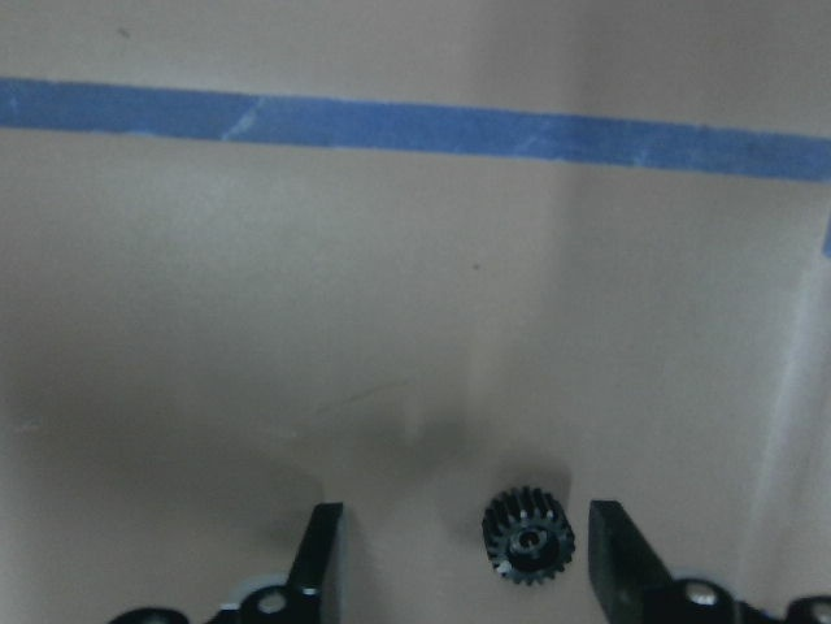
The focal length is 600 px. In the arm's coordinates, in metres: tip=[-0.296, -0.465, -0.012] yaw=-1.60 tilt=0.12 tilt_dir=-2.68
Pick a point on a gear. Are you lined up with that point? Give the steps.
Gear: pixel (529, 533)
Where the gripper would land: (465, 530)
Offset right in the image ~ 0.015 m
Offset up in the image ~ 0.005 m
Image right, in the arm's axes = (cos(yaw), sin(yaw)) = (cos(-1.60), sin(-1.60)) = (-0.029, -1.000)
Image up, in the arm's axes = (-sin(yaw), cos(yaw)) = (1.000, -0.029)
Move = offset right * image right + offset up * image up = 0.015 * (-0.029, -1.000) + 0.005 * (1.000, -0.029) = (0.005, -0.015) m
New position = tip + move = (-0.296, -0.465) + (0.005, -0.015) = (-0.291, -0.480) m
Length of the move = sqrt(0.005**2 + (-0.015)**2) = 0.016 m
Lined up (within 0.02 m)? 0.016 < 0.02, so yes
